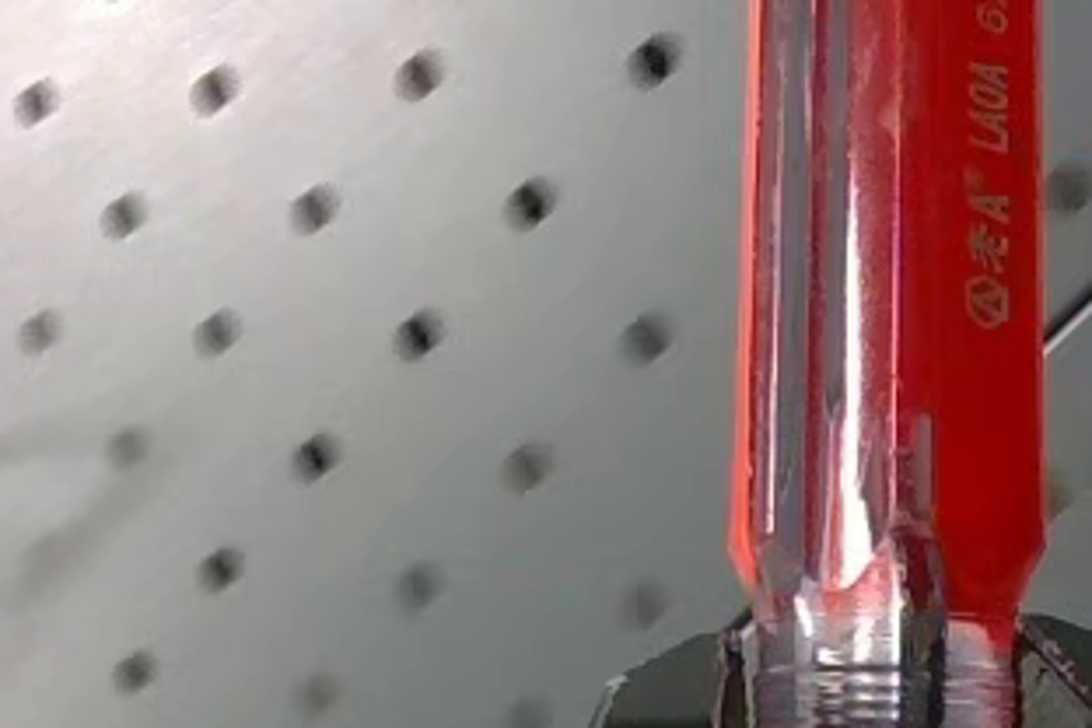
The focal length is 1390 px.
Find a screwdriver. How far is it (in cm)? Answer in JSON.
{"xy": [894, 302], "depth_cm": 10.1}
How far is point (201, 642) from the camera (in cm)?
23.0
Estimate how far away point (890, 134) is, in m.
0.102
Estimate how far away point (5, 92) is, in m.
0.229
